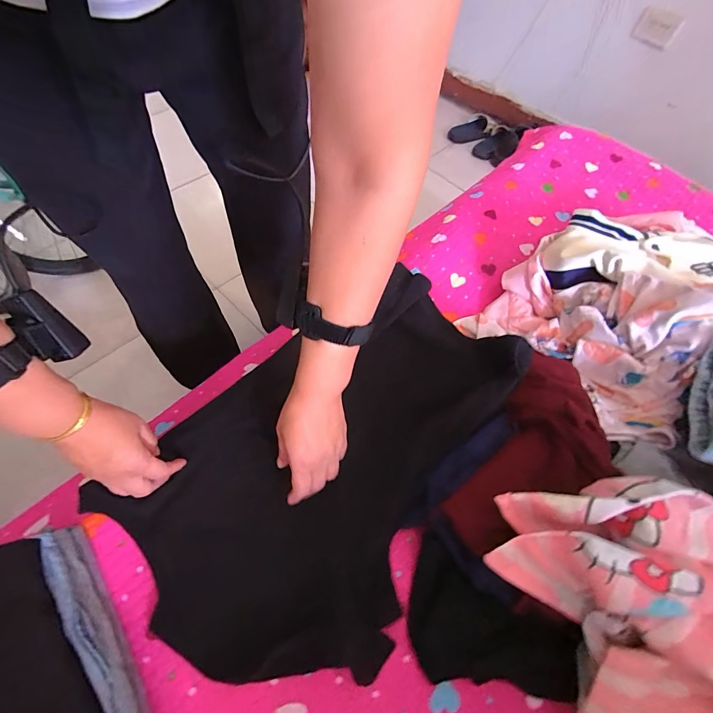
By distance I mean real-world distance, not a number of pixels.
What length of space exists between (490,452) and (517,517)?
0.093 m

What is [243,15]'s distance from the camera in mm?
364

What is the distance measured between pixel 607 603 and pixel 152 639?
480 mm

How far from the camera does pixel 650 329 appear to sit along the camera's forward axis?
0.490 m

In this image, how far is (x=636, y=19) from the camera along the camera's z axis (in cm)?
136.9

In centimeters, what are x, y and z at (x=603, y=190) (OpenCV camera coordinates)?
(62.0, -41.7, 88.9)

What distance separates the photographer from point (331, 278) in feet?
1.001

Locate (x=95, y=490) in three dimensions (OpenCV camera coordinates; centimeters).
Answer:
(-32.9, 16.9, 44.6)

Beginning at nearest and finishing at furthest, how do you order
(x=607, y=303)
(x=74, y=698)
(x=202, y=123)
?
(x=74, y=698) → (x=202, y=123) → (x=607, y=303)

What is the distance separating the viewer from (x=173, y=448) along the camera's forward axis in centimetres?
47.4

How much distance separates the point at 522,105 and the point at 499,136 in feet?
0.678

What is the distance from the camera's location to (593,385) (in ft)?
1.781

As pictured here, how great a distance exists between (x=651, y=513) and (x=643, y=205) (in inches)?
33.22

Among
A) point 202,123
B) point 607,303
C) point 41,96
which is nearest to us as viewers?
point 41,96

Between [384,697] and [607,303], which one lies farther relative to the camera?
[607,303]

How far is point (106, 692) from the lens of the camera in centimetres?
33.7

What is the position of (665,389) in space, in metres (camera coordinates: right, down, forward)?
(0.426, 0.046, 0.487)

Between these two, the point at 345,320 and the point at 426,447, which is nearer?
the point at 345,320

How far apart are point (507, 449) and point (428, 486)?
115 mm

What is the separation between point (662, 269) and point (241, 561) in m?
0.705

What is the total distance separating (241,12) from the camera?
36.0 cm

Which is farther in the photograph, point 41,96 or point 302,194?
point 302,194

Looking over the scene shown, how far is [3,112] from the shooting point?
0.382m
